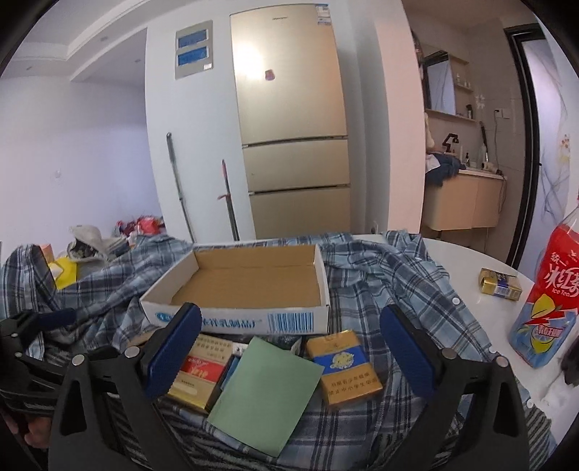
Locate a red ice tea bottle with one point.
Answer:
(542, 308)

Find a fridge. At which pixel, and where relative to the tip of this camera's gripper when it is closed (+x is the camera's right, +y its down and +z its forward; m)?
[292, 126], offset (0.020, -0.587, 0.837)

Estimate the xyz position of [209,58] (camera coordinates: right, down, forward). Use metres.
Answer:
(-0.596, -1.383, 1.168)

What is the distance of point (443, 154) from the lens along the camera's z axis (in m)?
1.05

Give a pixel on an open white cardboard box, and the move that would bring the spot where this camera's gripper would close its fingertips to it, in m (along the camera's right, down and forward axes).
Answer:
(250,286), offset (-0.064, 0.035, 0.226)

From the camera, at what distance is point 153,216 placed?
118.79 inches

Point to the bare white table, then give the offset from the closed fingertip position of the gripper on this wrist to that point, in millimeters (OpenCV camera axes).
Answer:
[470, 260], offset (375, 2, 217)

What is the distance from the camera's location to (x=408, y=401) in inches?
5.86

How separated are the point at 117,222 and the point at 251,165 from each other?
2.54 m

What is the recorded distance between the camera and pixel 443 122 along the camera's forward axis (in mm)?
1260

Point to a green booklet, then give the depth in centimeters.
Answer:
[264,391], 15.5 centimeters

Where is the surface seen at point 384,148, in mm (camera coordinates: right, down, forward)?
(558, -546, 1133)

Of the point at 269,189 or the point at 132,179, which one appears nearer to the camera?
the point at 269,189

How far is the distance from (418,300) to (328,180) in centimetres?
91.2

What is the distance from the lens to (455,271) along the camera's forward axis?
32.8cm

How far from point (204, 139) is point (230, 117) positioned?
25.4cm

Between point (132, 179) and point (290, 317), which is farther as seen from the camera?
point (132, 179)

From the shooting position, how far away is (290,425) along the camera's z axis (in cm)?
13.5

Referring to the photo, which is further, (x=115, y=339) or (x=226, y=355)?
(x=115, y=339)

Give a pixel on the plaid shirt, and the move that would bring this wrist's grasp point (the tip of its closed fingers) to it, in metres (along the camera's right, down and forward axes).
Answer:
(390,275), offset (0.153, 0.014, 0.180)

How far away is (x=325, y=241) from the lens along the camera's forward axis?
0.49 m

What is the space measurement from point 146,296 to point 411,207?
134.8 cm

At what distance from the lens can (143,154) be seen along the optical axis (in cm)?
277.0
